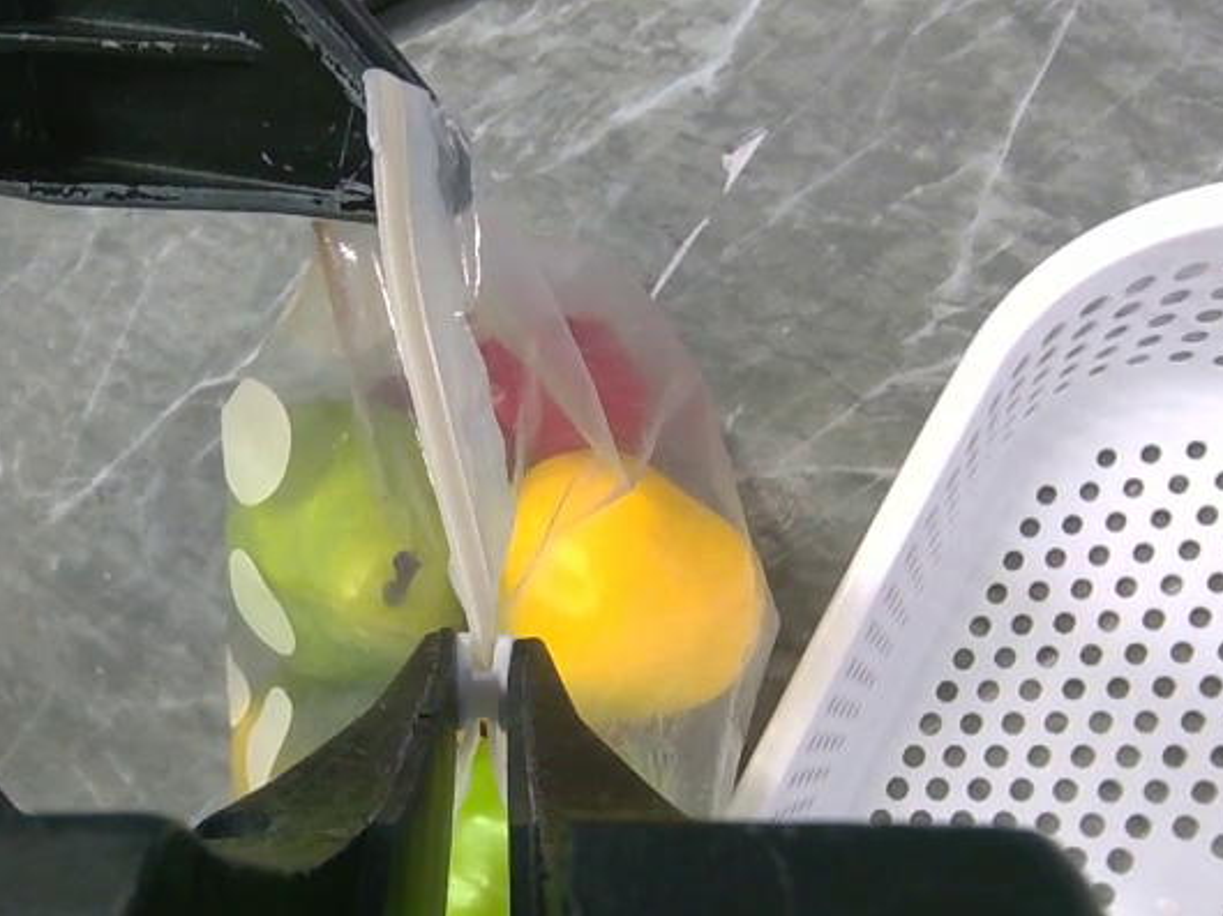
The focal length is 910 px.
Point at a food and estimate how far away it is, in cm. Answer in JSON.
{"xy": [640, 591], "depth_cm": 21.3}
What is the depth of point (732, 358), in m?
0.338
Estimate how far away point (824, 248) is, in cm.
33.1
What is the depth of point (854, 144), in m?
0.332
